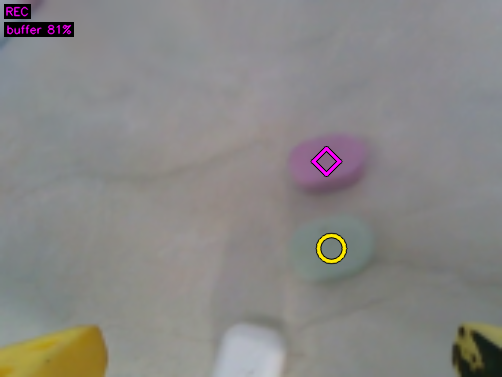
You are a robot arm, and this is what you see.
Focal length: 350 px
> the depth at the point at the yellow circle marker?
Approximately 23.4 centimetres.
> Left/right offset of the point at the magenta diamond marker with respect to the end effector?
3.9 centimetres to the right, roughly.
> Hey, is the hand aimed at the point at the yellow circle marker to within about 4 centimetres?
no
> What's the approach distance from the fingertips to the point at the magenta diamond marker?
18.6 centimetres more.
